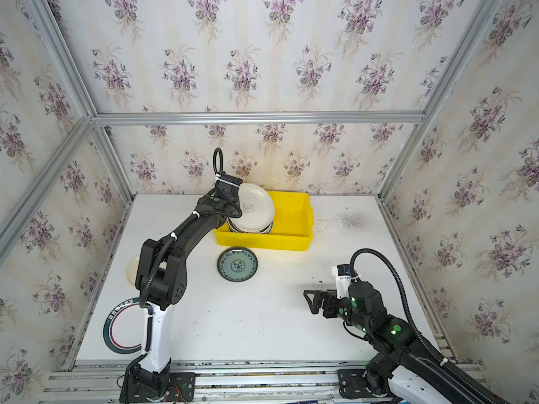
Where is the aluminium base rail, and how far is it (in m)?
(230, 392), 0.738 m
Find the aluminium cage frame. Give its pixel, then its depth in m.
(93, 121), 0.943 m
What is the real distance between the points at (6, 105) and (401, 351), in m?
1.049
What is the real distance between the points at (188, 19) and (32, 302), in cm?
92.2
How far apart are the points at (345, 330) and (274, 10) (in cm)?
93.9
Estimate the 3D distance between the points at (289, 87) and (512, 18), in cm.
60.2
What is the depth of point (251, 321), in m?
0.867
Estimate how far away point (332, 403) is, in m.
0.707
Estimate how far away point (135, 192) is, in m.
1.249
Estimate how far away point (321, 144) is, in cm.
111.9
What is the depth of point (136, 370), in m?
0.641
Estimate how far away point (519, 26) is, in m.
0.681
